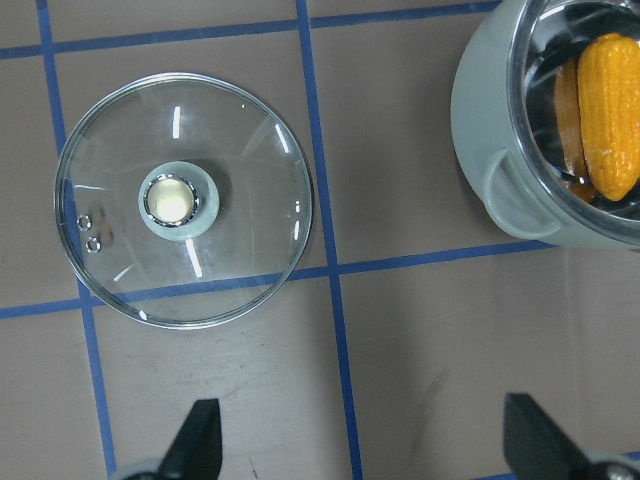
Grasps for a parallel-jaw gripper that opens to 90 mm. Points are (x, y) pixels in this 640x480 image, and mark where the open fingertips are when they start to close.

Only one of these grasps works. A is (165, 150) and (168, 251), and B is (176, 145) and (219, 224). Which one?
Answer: A

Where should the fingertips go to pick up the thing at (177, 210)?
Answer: [[151, 162], [205, 239]]

